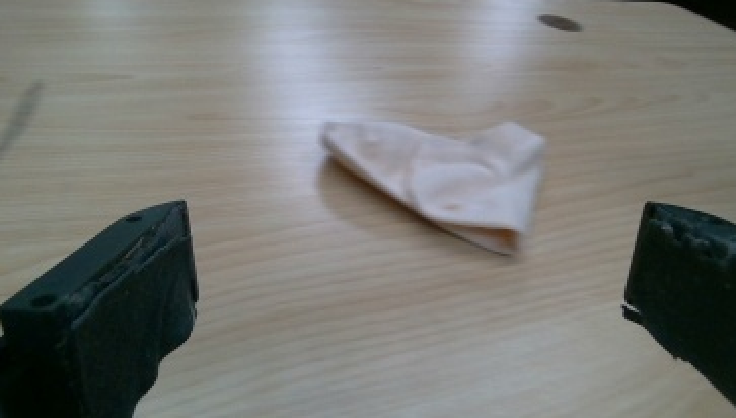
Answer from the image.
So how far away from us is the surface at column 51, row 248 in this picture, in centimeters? 17.7cm
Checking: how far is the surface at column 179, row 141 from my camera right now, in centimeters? 24.0cm
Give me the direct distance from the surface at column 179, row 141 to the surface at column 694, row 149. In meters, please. 0.344m
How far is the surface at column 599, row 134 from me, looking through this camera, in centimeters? 30.9cm
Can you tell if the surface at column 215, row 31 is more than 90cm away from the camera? no
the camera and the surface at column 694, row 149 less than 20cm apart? no
